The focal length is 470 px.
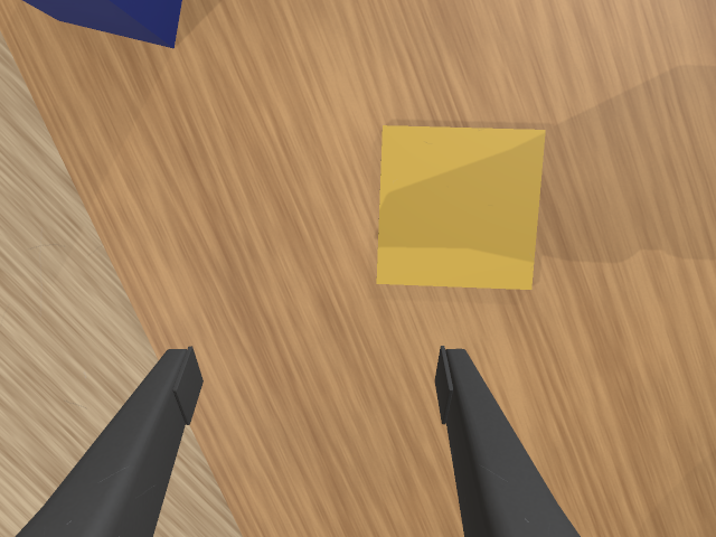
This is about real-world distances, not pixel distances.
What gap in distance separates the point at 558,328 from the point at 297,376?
0.343 ft

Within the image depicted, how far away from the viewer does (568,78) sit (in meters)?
0.168

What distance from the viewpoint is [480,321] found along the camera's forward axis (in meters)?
0.182

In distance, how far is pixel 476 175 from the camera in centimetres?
17.1

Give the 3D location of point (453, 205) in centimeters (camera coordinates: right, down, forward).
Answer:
(3.5, -2.3, 17.3)

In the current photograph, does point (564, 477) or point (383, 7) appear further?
point (564, 477)

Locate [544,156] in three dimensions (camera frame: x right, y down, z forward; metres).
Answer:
(0.069, -0.041, 0.172)

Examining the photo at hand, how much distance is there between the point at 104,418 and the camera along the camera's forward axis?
198 mm

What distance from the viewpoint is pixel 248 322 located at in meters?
0.186

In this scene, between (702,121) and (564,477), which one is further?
(564,477)

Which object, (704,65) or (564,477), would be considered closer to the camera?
(704,65)

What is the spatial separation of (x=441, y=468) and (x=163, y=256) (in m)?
0.140

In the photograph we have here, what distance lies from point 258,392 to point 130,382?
2.16 inches

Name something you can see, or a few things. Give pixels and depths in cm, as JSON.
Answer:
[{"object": "tile", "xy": [459, 206], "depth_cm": 17.3}]

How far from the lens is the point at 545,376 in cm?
18.5

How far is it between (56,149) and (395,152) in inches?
5.18

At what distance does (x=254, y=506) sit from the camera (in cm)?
19.8

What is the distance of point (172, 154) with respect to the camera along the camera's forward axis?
17.8 centimetres
